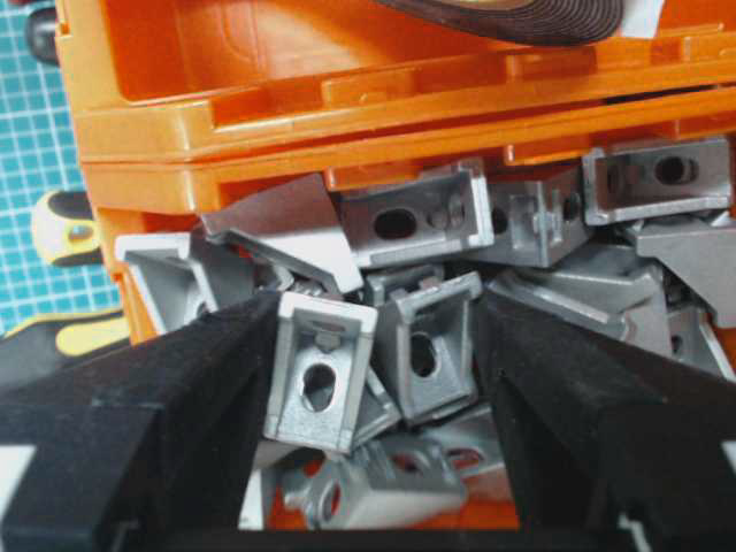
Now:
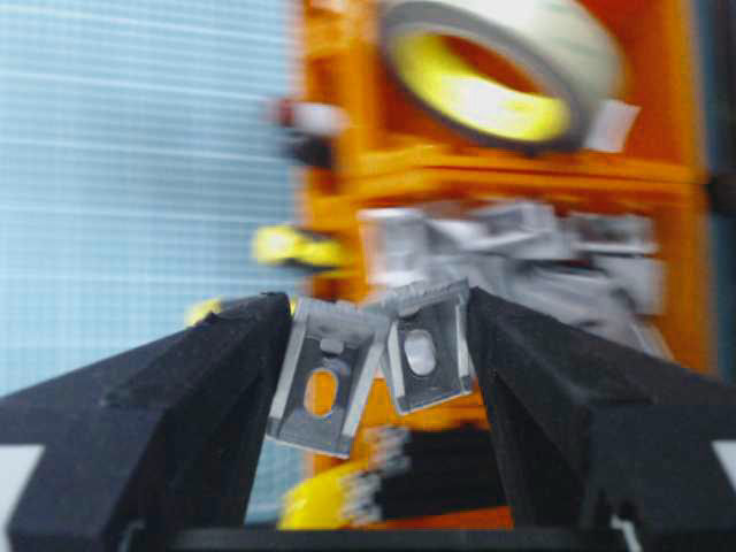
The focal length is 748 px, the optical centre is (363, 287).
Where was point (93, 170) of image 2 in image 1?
out of view
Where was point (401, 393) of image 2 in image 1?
moved
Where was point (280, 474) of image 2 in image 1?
hidden
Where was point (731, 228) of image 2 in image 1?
out of view
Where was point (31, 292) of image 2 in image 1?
out of view
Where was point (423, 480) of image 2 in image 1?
out of view
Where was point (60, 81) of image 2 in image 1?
out of view
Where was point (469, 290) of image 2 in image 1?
moved
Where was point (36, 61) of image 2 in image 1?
out of view
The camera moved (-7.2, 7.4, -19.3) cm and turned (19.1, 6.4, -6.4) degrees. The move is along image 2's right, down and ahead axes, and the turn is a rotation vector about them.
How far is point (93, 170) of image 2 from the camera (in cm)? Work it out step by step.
Match in image 1: out of view, so can't triangulate
Depth by eye ≈ 53.9 cm
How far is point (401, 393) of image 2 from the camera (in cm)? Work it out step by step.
Match in image 1: it moved, so can't triangulate
Depth by eye ≈ 16.5 cm
